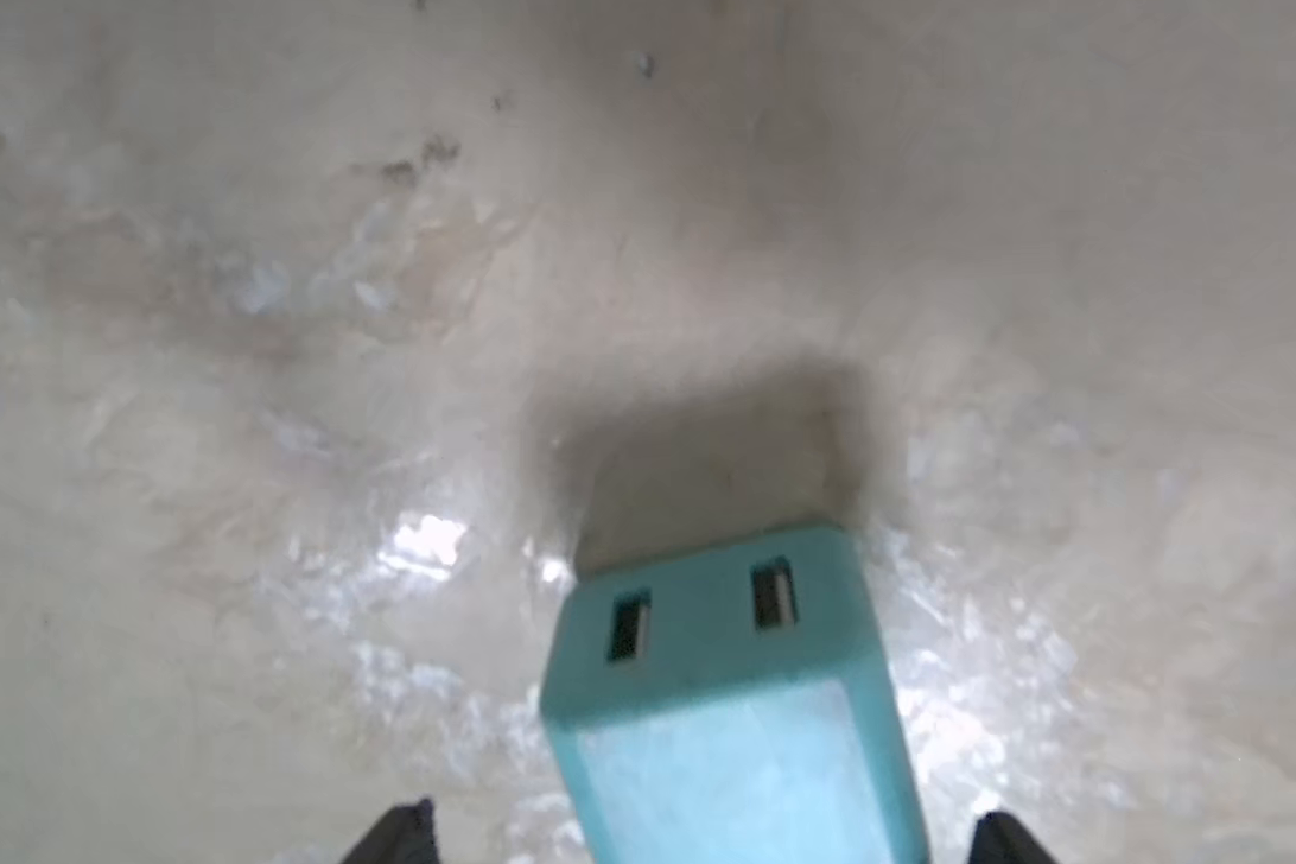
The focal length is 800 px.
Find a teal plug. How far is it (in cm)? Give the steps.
Pixel: (718, 700)
Endpoints: (572, 799), (900, 722)
Span in the image = √((900 − 572)² + (799 − 722)²) = 337 px
True span ≈ 3.9 cm
Depth = focal length × true span ÷ span in the image = 800 × 3.9 ÷ 337 = 9.3 cm
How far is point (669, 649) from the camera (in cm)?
9.4
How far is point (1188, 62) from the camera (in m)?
0.083
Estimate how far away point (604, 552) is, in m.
0.109
